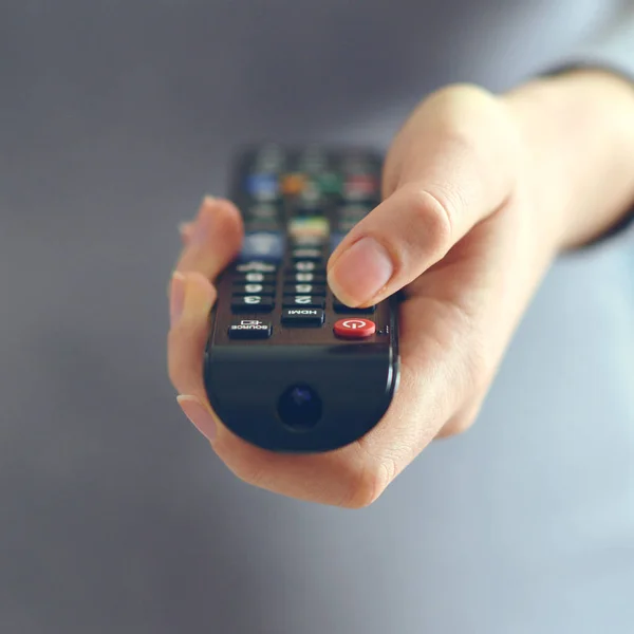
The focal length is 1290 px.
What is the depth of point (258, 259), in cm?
42.9
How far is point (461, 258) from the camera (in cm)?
41.3
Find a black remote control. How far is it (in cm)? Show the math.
Position in the image: (295, 310)
Endpoints: (297, 451), (299, 149)
Apparent size = √((299 − 297)² + (451 − 149)²) = 302 px
Physical size ≈ 8.5 cm
Depth = focal length × physical size ÷ apparent size = 1290 × 8.5 ÷ 302 = 36.3 cm
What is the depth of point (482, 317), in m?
0.405
